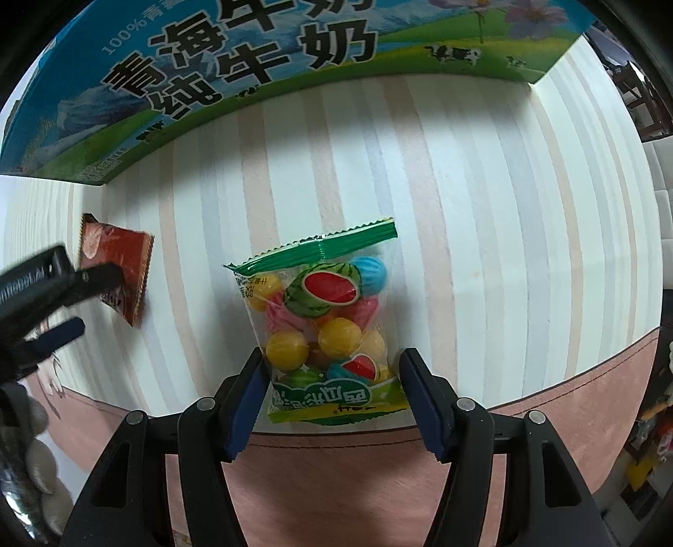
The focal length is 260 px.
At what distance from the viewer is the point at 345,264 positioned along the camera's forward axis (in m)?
0.092

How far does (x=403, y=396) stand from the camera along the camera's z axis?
10.3cm

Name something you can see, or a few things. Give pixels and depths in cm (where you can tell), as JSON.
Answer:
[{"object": "striped tablecloth", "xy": [484, 219], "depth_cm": 10.5}, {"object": "milk carton", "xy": [261, 72]}, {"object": "candy bag", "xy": [328, 328], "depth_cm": 9.4}]

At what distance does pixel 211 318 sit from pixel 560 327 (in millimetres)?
191

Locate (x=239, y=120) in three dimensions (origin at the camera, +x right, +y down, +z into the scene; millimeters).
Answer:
(-51, -85, 111)

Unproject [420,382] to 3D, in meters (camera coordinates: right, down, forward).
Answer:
(0.030, 0.036, 0.087)

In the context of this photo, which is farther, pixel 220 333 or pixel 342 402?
pixel 220 333

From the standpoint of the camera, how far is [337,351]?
0.095 m

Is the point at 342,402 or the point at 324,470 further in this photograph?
the point at 324,470

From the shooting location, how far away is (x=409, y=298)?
0.114 metres

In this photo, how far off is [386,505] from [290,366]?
13.5cm

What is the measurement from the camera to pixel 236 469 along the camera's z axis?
0.141 m

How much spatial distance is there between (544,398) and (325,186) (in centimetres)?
17.3

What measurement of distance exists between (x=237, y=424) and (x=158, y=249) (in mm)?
112

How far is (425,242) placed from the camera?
11.0cm

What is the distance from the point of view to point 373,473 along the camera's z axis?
0.422 ft

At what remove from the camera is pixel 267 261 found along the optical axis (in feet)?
0.308
